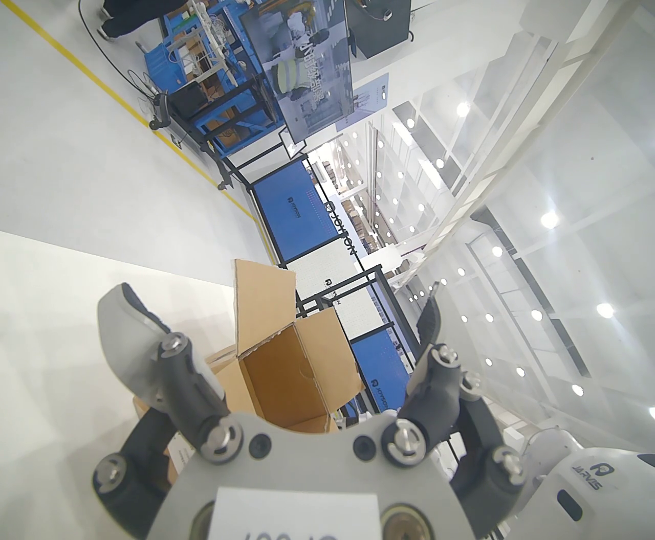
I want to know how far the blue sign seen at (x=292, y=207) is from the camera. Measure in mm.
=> Maybe 3667mm.
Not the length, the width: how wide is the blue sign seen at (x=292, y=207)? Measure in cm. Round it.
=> My estimate is 87cm.
